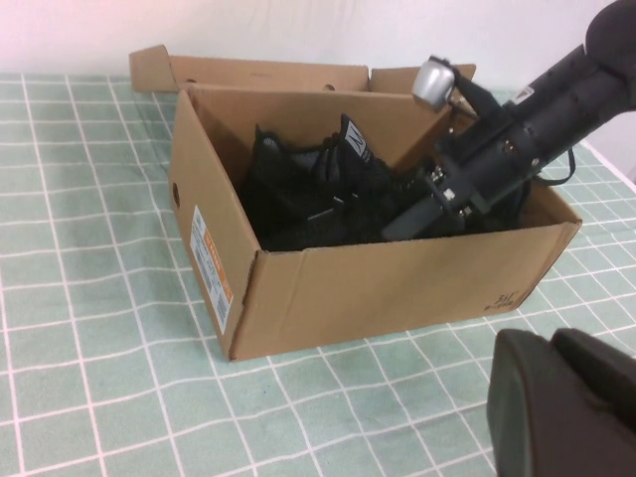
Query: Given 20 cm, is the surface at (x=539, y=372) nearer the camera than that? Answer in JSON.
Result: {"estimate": true}
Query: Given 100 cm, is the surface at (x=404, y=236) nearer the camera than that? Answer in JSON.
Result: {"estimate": true}
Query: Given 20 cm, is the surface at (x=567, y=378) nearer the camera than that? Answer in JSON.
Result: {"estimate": true}
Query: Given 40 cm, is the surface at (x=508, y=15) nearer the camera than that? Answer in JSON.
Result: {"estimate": false}
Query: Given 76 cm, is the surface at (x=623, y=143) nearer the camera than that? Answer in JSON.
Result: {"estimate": false}
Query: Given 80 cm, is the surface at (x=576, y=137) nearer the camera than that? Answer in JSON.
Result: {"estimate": true}
